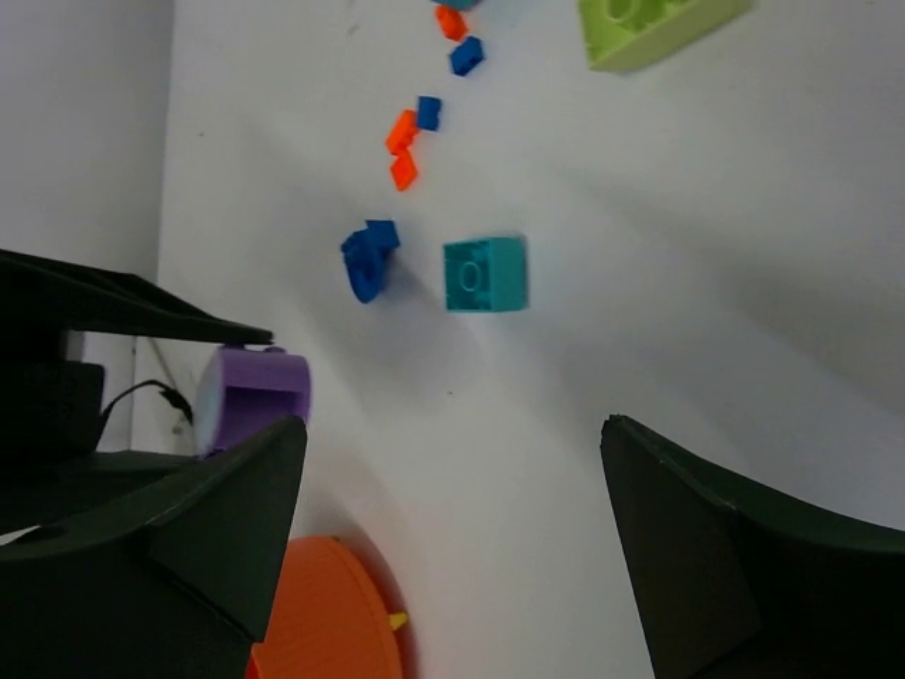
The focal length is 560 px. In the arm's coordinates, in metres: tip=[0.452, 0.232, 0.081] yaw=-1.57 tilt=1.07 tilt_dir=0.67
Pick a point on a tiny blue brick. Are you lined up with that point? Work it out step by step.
Tiny blue brick: pixel (467, 55)
Where the gripper would land if it went straight down: (640, 385)
Gap right in the image ≈ -0.086 m
Gap up in the image ≈ 0.143 m
Image right, in the arm's axes = (cos(yaw), sin(yaw)) = (cos(-1.57), sin(-1.57)) = (0.001, -1.000)
Image up, in the arm's axes = (-sin(yaw), cos(yaw)) = (1.000, 0.001)
Move = gap right · image right + gap up · image up = -0.086 · (0.001, -1.000) + 0.143 · (1.000, 0.001) = (0.143, 0.086) m
New position = tip + move = (0.452, 0.232) + (0.143, 0.086) = (0.595, 0.318) m
Distance to move = √(0.143² + 0.086²) = 0.167 m
Lined up (within 0.02 m)? 0.167 ≥ 0.02, so no
